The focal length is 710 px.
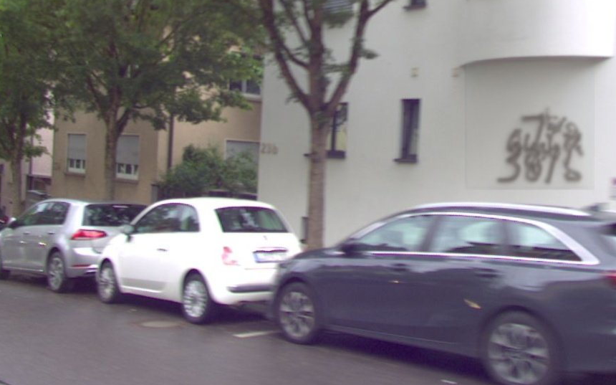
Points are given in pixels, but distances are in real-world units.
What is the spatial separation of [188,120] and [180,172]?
5.88 feet

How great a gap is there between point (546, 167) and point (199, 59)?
7.42 meters

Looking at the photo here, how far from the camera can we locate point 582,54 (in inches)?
434

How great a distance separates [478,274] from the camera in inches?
226

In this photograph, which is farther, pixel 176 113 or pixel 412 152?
pixel 176 113

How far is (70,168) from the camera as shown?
1149 inches

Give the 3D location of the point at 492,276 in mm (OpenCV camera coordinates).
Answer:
(1467, 644, 5567)

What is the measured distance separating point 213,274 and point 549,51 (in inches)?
258

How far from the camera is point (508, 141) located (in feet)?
42.0

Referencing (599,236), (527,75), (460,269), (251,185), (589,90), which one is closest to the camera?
(599,236)

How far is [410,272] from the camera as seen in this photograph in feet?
20.6

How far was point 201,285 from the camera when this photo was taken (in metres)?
8.44

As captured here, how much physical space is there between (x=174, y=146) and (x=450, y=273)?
60.0 ft

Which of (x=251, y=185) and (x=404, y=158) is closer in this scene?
(x=404, y=158)

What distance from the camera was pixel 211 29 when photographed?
16.3m

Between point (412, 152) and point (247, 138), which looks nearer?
point (412, 152)

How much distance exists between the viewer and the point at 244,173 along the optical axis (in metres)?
22.0

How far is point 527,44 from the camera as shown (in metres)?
11.5

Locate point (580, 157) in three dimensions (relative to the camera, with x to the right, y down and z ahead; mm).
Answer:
(4474, -558, 11340)

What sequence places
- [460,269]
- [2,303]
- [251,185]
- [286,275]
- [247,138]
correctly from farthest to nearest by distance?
[247,138]
[251,185]
[2,303]
[286,275]
[460,269]

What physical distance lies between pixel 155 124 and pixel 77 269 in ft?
29.2

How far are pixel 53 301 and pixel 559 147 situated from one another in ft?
27.7

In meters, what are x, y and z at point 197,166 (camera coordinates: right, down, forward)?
(-3.45, -0.81, 23.08)
